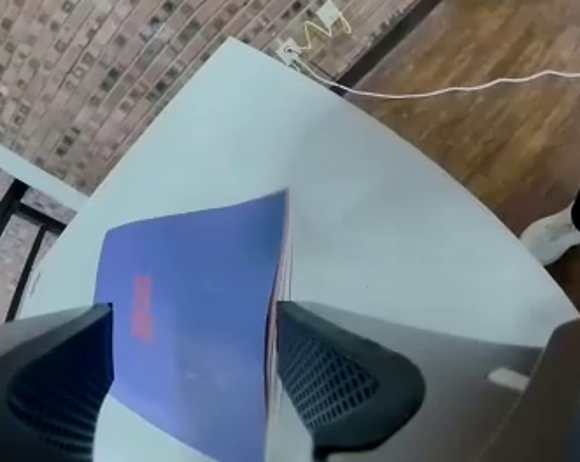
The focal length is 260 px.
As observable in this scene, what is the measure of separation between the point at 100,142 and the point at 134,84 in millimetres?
325

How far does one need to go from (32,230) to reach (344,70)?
1.937 metres

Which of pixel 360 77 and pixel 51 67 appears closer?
pixel 51 67

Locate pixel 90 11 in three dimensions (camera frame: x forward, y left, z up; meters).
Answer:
(0.543, 0.652, 0.775)

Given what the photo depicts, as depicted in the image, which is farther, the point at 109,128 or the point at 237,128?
the point at 109,128

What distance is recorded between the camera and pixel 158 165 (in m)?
0.297

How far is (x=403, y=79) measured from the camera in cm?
106.4

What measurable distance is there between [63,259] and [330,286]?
51.0cm

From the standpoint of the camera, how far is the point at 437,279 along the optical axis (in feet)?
0.372

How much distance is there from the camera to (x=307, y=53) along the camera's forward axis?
1030 millimetres

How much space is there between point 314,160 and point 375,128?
4.0 cm

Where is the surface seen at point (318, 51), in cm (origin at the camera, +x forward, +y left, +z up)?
(104.3, -17.0, 77.4)

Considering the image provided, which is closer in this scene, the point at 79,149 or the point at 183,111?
the point at 183,111

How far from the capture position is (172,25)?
0.723 meters

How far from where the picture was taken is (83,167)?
963 millimetres

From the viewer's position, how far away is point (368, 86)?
1150 millimetres

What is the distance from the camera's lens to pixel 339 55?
1.093m

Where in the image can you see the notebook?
(198,322)
